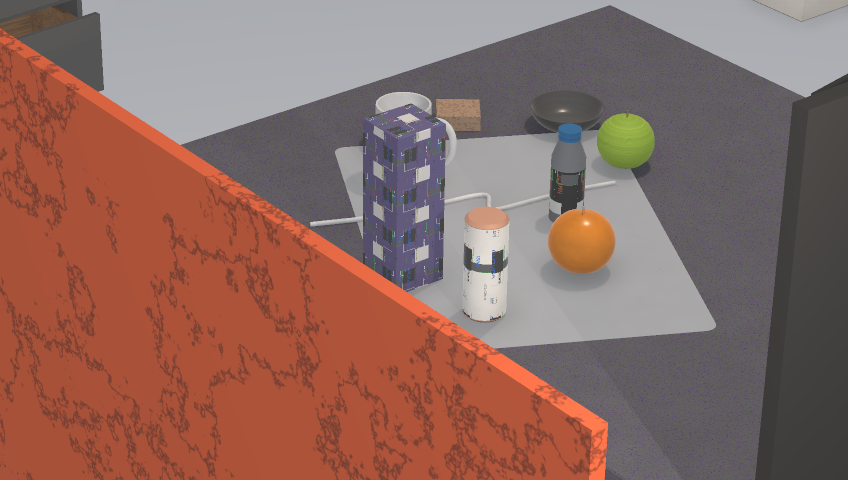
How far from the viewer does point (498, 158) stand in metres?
3.240

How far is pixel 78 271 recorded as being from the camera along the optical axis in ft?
9.486

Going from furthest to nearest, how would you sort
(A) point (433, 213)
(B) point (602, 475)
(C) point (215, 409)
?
1. (A) point (433, 213)
2. (C) point (215, 409)
3. (B) point (602, 475)

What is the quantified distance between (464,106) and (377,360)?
0.973 metres

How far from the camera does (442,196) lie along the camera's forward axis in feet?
9.489

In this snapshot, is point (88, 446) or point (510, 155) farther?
point (510, 155)

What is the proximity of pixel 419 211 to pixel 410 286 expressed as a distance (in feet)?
0.333

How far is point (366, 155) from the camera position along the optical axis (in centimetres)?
287.4

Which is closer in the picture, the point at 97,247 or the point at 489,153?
the point at 97,247

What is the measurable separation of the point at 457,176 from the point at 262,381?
66.7 cm

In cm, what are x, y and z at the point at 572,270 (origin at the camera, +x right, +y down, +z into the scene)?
(18.4, 3.8, 294.4)

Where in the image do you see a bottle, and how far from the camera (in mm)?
(567, 172), 3039 mm

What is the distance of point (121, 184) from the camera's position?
2735mm

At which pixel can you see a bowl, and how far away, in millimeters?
[566, 109], 3356 millimeters

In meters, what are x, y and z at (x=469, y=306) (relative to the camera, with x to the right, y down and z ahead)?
(0.055, 0.080, 2.855)

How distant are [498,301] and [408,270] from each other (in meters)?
0.128

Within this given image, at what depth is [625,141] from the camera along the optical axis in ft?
10.412

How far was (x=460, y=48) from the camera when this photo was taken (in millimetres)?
5591

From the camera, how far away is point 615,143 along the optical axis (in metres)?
3.177
